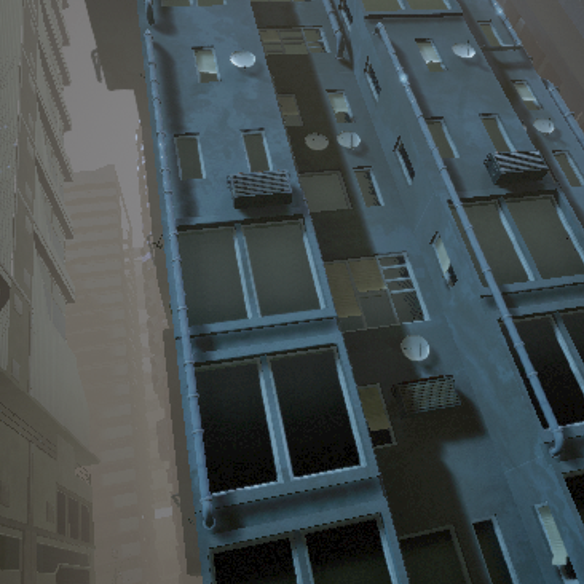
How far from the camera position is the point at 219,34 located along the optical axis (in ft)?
45.0

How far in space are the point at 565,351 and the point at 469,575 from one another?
4622 mm

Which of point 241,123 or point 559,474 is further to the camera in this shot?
point 241,123

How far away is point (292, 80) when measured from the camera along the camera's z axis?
1539cm

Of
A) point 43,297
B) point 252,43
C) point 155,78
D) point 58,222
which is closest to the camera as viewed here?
point 155,78

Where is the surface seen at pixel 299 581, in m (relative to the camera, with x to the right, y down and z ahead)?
(0.11, 4.38, 7.39)

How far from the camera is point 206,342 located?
362 inches

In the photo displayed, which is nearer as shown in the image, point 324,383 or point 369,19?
point 324,383

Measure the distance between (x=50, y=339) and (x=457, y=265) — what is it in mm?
26993

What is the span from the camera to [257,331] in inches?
370

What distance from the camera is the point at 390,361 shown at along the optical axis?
433 inches

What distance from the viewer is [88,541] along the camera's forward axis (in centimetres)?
3243

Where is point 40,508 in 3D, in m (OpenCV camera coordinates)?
(-12.27, 10.63, 24.33)

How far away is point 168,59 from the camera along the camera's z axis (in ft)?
42.7

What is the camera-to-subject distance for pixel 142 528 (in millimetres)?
64924

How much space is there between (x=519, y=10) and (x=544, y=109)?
25403 millimetres

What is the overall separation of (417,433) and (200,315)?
4968 mm

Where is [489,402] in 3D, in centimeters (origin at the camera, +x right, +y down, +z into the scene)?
(403, 230, 1026)

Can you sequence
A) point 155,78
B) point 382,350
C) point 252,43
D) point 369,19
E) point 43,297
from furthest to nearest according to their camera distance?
point 43,297
point 369,19
point 252,43
point 155,78
point 382,350

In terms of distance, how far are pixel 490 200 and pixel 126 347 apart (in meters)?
70.3

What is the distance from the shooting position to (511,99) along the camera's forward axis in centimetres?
1595

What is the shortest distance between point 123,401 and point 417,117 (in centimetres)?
6797

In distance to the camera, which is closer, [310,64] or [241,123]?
[241,123]
